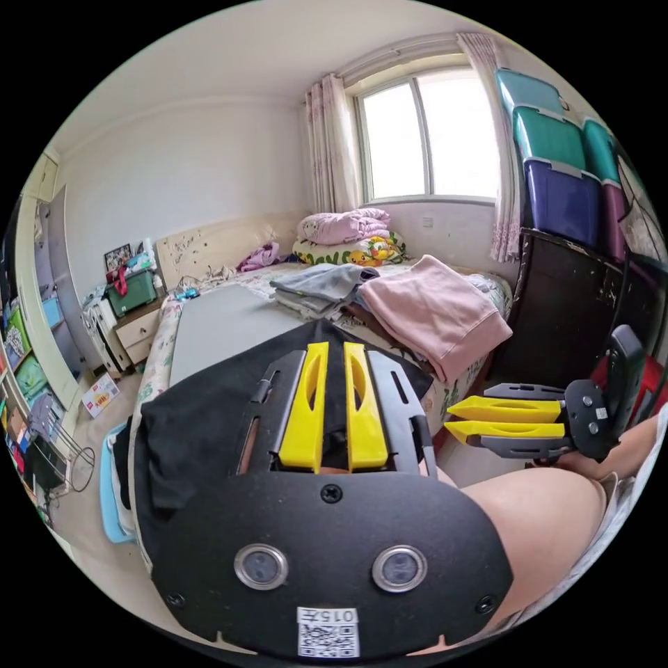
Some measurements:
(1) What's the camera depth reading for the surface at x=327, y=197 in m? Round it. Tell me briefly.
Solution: The camera sees the surface at x=327, y=197 at a depth of 2.07 meters.
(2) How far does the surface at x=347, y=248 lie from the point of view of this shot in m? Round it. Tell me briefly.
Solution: The surface at x=347, y=248 sits 1.48 meters from the camera.
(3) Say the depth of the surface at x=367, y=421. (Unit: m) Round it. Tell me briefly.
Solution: The distance between the lens and the surface at x=367, y=421 is 0.07 meters.
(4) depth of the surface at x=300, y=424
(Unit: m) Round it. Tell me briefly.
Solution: Looking through the camera, the surface at x=300, y=424 is about 0.07 meters away.
